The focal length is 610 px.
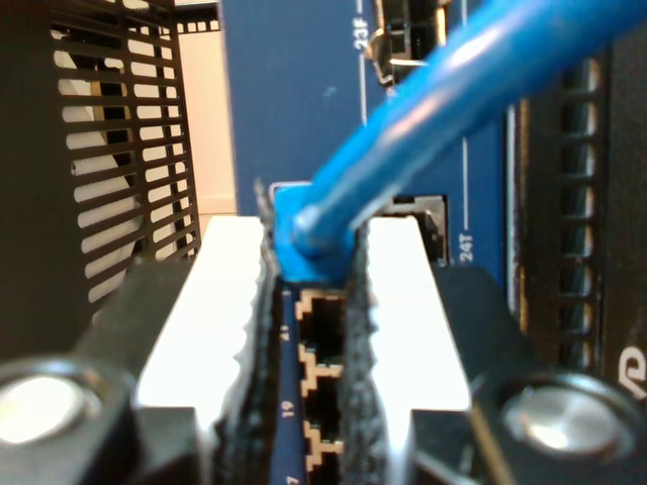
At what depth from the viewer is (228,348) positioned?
0.242 feet

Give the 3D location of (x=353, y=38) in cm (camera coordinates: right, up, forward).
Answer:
(0.4, 3.3, 10.0)

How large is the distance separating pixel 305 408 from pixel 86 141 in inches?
11.11

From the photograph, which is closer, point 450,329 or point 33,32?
point 450,329

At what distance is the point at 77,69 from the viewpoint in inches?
13.42

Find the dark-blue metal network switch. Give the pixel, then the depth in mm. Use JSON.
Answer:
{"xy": [293, 91], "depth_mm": 103}

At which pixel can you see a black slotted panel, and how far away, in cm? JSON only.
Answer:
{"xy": [120, 141], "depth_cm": 39.2}

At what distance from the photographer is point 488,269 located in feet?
0.343

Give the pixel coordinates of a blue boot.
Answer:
(304,236)

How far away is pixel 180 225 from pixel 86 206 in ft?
0.469

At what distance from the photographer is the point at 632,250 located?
90 millimetres

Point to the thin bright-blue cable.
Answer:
(425, 110)

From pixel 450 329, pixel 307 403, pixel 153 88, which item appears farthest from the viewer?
pixel 153 88

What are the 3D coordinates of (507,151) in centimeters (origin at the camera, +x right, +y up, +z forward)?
(2.8, 1.4, 9.9)

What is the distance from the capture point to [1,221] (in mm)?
282

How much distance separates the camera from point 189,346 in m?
0.074

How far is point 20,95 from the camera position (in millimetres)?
294

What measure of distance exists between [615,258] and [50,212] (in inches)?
11.43

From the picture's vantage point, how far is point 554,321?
94 millimetres

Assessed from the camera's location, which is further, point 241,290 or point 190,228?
point 190,228
